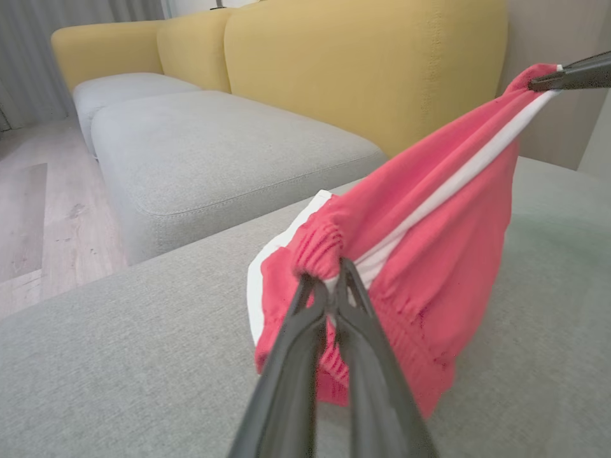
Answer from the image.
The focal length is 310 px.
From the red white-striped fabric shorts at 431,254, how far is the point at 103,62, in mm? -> Close to 2722 millimeters.
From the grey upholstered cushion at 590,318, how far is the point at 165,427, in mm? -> Close to 312 millimeters.
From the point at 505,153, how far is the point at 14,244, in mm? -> Close to 1450 millimeters.
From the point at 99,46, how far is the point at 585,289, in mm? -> Close to 2768 millimeters.
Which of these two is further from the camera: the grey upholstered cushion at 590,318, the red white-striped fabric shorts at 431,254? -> The grey upholstered cushion is farther.
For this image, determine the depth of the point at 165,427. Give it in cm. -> Looks like 17.9 centimeters.
